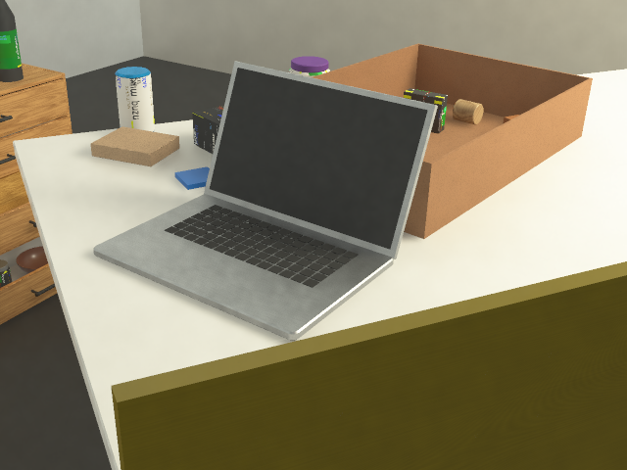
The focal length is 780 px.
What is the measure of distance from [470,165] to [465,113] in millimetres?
425

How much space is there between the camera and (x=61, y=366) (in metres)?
2.108

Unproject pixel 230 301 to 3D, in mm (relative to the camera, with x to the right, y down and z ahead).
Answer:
(-103, 82, 963)

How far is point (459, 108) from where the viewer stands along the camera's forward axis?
63.02 inches

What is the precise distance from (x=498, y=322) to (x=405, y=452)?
0.142 m

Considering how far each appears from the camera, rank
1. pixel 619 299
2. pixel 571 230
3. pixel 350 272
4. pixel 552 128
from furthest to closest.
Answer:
pixel 552 128 > pixel 571 230 > pixel 350 272 > pixel 619 299

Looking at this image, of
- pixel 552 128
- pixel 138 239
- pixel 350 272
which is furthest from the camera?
pixel 552 128

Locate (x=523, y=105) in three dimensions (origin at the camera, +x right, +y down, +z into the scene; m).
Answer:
(0.438, -0.271, 1.621)

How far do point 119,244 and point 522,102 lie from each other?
0.932m

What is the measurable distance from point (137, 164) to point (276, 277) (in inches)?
19.04

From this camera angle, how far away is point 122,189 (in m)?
1.283

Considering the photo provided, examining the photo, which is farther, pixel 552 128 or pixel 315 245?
pixel 552 128

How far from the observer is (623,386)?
2.563ft

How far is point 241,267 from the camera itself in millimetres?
1037

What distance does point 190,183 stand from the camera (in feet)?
4.232

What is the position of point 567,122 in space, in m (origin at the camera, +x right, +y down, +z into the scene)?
(0.484, -0.214, 1.481)

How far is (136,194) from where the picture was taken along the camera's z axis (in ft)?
4.157

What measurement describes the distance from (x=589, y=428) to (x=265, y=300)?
400mm

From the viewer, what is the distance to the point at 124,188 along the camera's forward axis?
1.287 meters

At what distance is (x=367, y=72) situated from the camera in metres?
1.607

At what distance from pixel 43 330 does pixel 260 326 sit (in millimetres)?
1519

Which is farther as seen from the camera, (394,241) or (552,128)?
(552,128)
